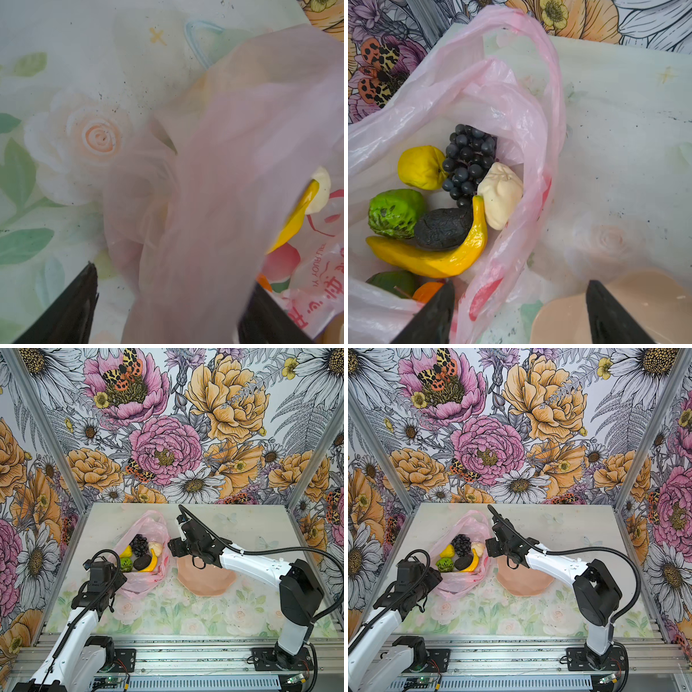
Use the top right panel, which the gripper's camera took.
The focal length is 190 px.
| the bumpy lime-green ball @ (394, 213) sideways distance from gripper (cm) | left by 17 |
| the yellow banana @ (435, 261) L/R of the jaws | left |
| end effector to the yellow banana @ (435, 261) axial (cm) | 12 |
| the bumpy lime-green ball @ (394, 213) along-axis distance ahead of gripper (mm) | 152 |
